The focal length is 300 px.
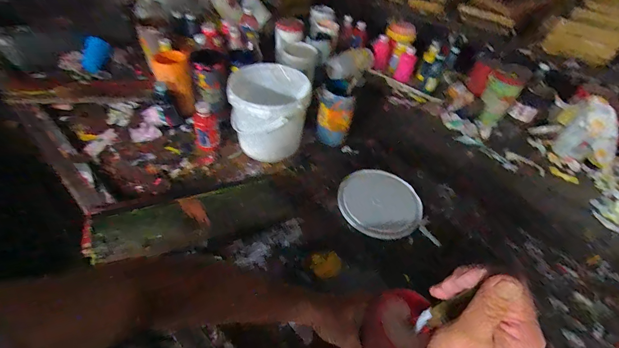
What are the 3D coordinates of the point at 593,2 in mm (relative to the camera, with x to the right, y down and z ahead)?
(1087, -659, 1154)

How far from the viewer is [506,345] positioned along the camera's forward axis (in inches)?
9.23

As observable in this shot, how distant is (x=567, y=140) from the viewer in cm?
88.1

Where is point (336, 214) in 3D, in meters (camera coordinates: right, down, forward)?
(0.062, 0.095, 0.699)

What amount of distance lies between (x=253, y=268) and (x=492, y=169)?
2.342ft

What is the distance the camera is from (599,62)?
3.992ft

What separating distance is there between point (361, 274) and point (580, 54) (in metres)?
1.39

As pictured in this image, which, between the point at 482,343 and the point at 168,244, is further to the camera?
the point at 168,244

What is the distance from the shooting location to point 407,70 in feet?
3.73

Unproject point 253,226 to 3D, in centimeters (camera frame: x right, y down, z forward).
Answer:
(-12.0, 11.3, 64.9)

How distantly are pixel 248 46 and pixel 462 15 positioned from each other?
1.18 m

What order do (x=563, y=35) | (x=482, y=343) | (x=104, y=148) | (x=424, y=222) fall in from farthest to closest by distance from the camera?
(x=563, y=35) → (x=104, y=148) → (x=424, y=222) → (x=482, y=343)

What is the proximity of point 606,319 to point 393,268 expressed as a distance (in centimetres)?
41.2

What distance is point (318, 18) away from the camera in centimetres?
113.1

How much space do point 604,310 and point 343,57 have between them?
98.1 centimetres

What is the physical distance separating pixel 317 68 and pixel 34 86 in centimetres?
91.3

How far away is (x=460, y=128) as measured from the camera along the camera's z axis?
0.96 meters

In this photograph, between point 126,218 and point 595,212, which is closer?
point 126,218

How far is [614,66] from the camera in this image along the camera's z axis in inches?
47.21

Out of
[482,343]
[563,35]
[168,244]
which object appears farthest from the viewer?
[563,35]

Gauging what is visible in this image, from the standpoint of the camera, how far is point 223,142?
0.80 metres

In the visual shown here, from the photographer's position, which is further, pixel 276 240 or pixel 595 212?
pixel 595 212

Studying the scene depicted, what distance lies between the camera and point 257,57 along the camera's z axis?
96.4 cm
